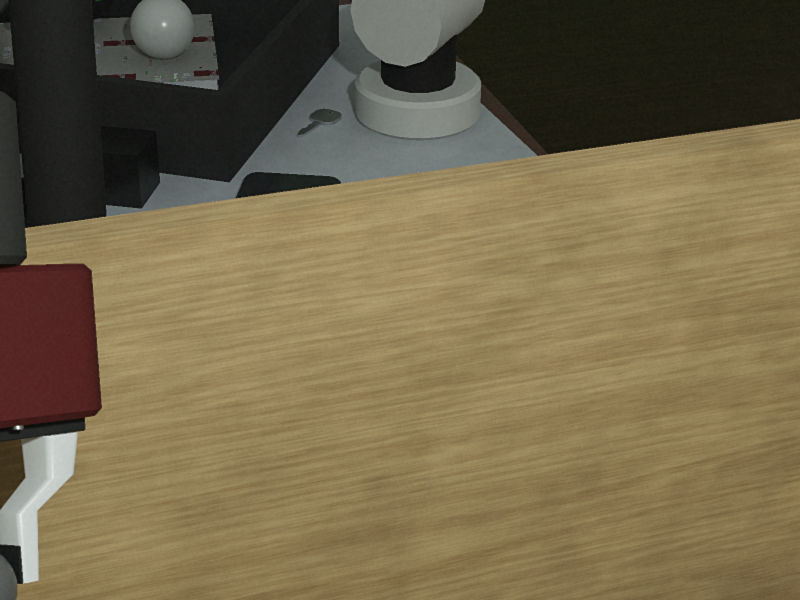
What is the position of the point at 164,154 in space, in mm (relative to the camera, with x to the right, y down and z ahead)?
(-189, -117, 1206)

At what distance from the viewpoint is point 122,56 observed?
1346mm

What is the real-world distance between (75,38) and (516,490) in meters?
0.356

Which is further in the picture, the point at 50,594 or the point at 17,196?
the point at 50,594

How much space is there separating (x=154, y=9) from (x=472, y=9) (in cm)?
27.8

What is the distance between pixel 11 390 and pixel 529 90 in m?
2.750

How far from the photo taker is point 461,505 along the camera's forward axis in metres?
0.849

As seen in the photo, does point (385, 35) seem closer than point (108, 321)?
No

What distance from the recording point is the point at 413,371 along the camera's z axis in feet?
2.589

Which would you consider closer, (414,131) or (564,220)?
(564,220)

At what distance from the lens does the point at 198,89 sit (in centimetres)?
117.4

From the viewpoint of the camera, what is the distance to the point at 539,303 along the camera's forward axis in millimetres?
793

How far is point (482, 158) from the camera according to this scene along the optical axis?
124.5 centimetres

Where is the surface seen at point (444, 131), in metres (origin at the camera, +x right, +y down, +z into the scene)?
(0.038, -0.143, 1.269)

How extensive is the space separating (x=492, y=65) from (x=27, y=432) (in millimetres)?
2850

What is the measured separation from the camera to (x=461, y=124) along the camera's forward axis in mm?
1277

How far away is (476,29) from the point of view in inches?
139.69
